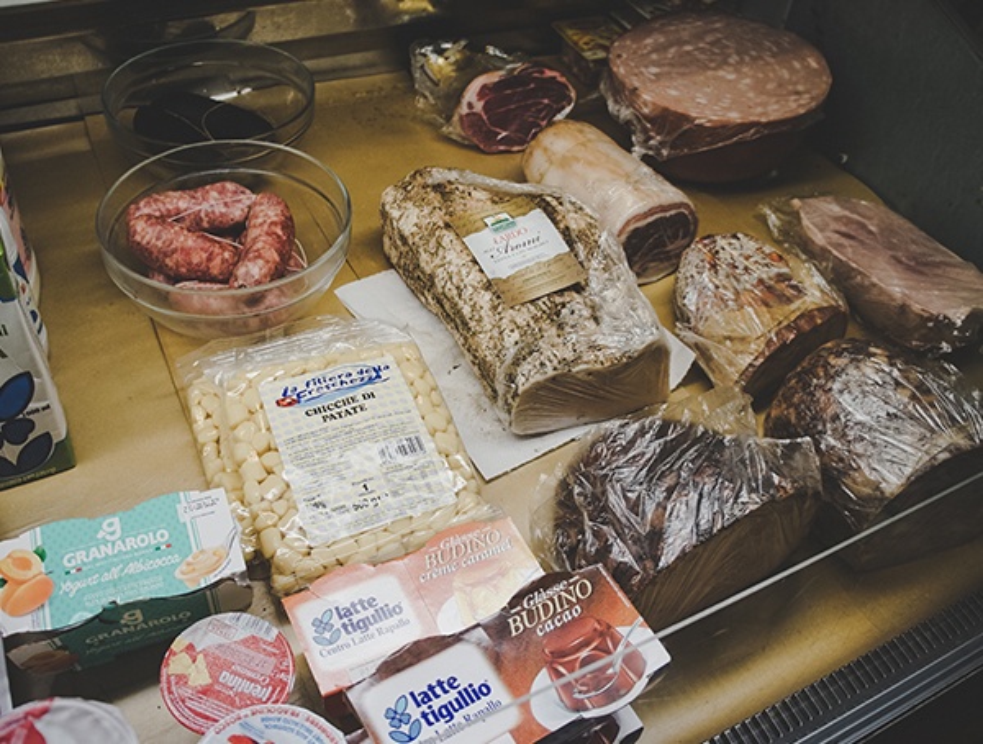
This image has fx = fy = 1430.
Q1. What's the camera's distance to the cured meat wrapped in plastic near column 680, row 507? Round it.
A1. approx. 94 cm

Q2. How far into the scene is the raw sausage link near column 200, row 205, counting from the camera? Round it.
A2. approx. 114 cm

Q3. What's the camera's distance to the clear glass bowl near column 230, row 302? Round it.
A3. approx. 108 cm

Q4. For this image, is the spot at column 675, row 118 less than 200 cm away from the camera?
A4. yes

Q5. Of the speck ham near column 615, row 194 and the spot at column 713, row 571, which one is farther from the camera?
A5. the speck ham near column 615, row 194

